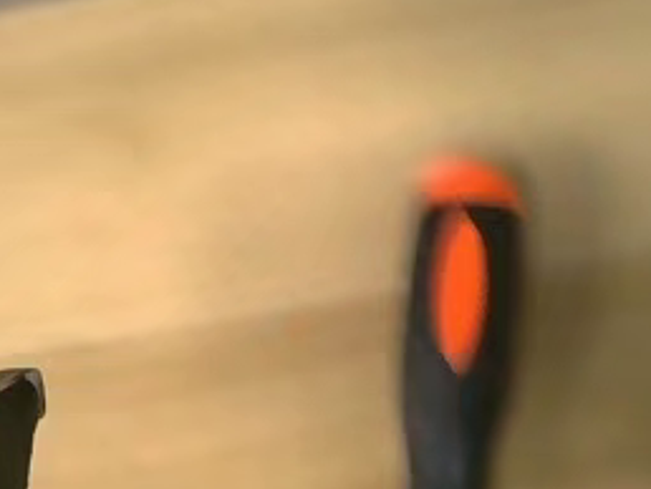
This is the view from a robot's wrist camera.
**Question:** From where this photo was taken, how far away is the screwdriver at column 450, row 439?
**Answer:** I'd say 189mm.

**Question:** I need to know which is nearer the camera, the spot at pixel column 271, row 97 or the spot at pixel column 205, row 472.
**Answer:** That would be the spot at pixel column 205, row 472.

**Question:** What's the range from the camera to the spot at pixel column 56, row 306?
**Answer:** The depth is 230mm.

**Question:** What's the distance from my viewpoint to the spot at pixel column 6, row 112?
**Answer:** 253mm.

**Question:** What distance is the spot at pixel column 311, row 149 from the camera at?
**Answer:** It's roughly 235mm from the lens.

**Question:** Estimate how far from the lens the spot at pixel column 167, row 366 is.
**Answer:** It's about 219mm away.

